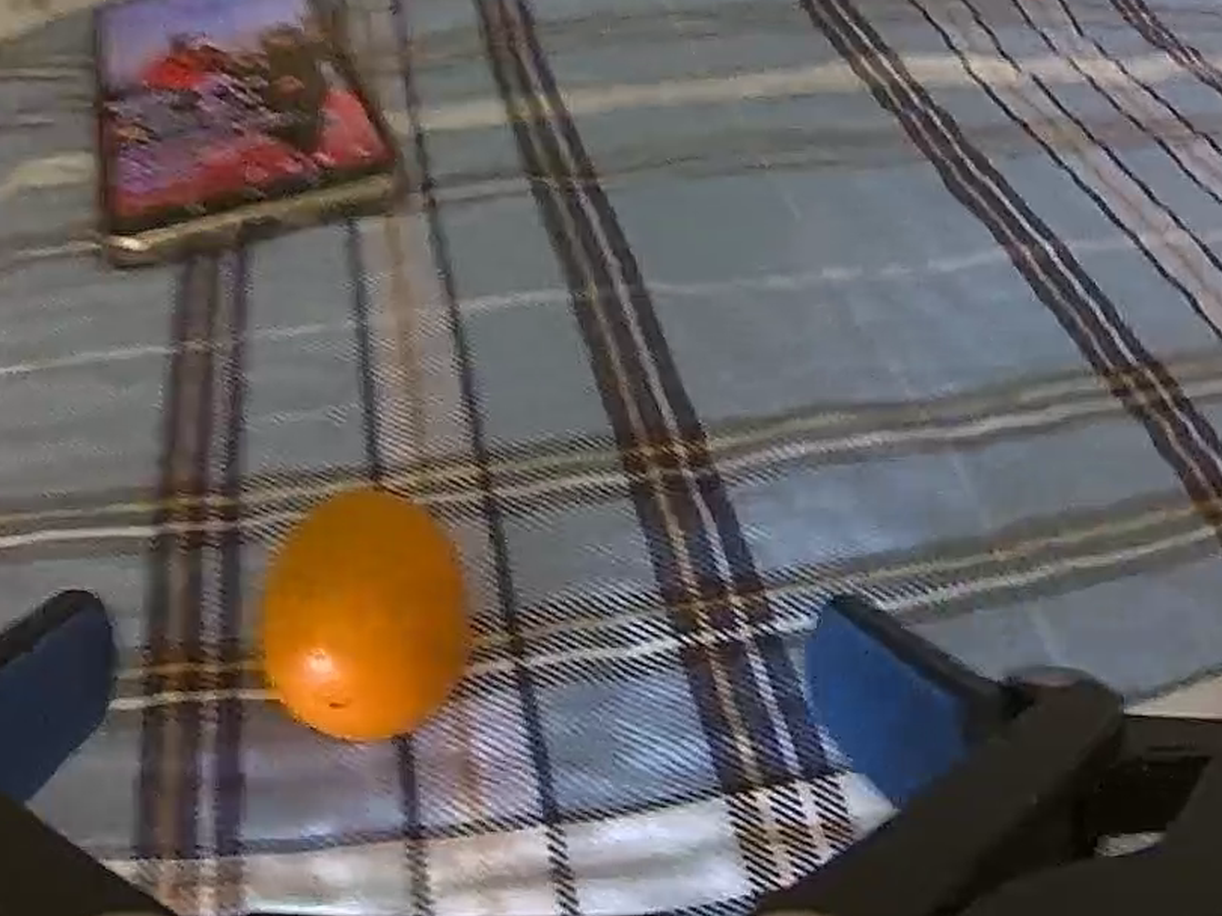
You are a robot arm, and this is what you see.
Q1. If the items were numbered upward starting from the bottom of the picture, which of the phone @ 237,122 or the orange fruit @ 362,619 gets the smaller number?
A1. the orange fruit

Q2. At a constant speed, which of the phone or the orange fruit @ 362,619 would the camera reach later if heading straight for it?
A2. the phone

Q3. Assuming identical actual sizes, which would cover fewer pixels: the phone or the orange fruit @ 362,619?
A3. the phone

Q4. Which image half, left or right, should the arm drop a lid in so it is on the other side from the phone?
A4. right

